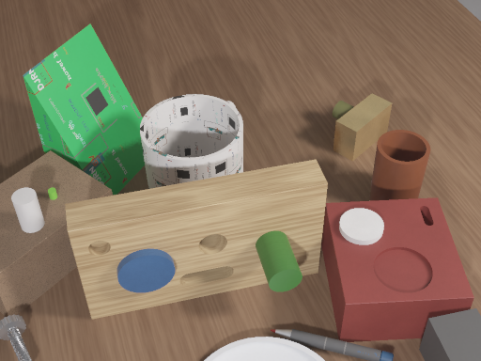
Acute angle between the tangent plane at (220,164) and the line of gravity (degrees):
0
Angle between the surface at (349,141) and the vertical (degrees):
1
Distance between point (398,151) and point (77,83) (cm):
33.2
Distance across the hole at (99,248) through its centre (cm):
1.8
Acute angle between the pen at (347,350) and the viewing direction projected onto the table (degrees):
73
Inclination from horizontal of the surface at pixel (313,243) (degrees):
90
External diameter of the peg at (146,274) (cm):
4.9
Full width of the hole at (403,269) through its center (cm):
4.9
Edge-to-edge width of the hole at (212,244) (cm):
2.5
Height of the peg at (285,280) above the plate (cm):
4.4
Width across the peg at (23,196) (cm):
2.1
